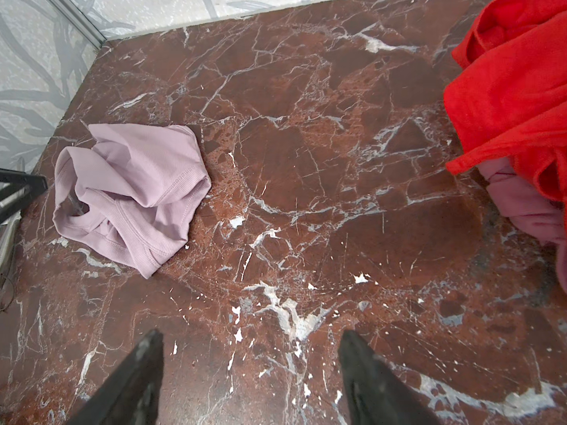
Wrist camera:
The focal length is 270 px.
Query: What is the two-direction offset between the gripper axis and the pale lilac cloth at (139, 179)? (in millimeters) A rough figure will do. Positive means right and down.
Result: -151, 75
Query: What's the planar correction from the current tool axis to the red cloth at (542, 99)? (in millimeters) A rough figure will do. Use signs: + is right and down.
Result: 213, -55
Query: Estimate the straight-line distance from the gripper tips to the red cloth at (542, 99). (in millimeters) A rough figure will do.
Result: 258
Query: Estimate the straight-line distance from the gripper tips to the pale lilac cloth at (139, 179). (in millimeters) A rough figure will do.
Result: 336
